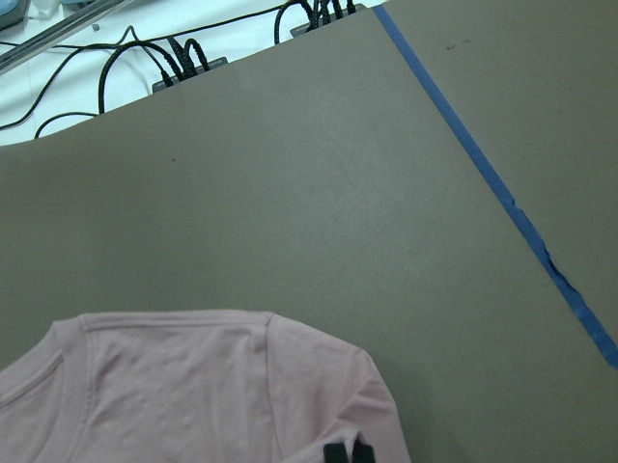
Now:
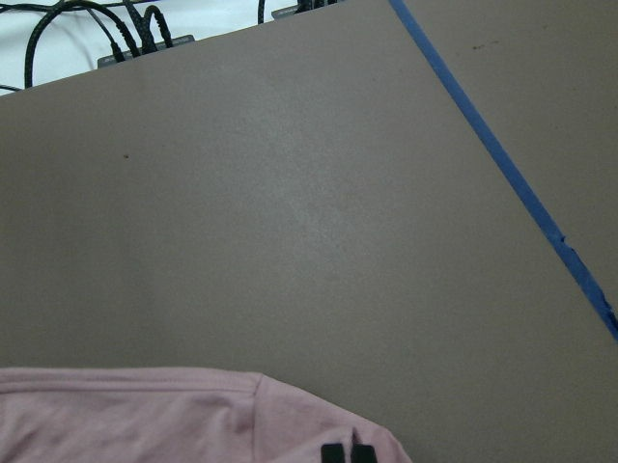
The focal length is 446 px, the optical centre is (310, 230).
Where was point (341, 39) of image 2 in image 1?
[337, 52]
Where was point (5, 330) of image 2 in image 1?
[96, 288]
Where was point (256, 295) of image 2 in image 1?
[269, 257]
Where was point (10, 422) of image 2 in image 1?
[102, 348]
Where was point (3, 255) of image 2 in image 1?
[92, 236]
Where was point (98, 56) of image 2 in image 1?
[153, 81]
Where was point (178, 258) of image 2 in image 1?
[212, 232]
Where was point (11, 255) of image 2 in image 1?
[97, 236]
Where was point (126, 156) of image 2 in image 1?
[173, 160]
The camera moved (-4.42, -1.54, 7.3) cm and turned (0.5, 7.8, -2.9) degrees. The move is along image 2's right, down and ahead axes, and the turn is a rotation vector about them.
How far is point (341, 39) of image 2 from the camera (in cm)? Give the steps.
Match in image 1: (337, 52)
Lens distortion: small
With the camera's turn undone = (337, 52) rotated by (-0.5, -7.8, 2.9) degrees = (285, 57)
Parallax in x = 285 − 341 = -56 px
Pixels from centre = 285 − 310 = -25 px
Depth = (focal length × move right − pixels from centre × move ahead) ÷ parallax = (446 × (-4.42) − (-25) × 7.3) ÷ (-56) = (-1971.32 − (-182.5)) ÷ (-56) = -1788.82 ÷ (-56) = 31.9 cm
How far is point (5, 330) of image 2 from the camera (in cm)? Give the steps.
Match in image 1: (96, 288)
Lens distortion: small
With the camera's turn undone = (96, 288) rotated by (-0.5, -7.8, 2.9) degrees = (12, 283)
Parallax in y = 283 − 330 = -47 px
Pixels from centre = 283 − 230 = 53 px
Depth = (focal length × move down − pixels from centre × move ahead) ÷ parallax = (446 × (-1.54) − 53 × 7.3) ÷ (-47) = (-686.84 − 386.9) ÷ (-47) = -1073.74 ÷ (-47) = 22.8 cm
